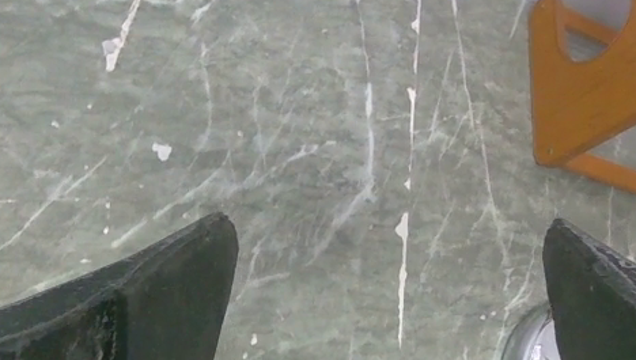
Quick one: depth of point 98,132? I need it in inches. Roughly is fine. 16 inches.
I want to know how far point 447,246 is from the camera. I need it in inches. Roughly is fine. 18 inches.
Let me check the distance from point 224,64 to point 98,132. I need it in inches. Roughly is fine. 4 inches.
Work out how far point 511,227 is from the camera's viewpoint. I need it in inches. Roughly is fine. 19 inches.
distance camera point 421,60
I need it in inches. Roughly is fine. 20 inches.
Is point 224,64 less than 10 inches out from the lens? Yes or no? No.
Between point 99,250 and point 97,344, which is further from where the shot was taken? Point 99,250.
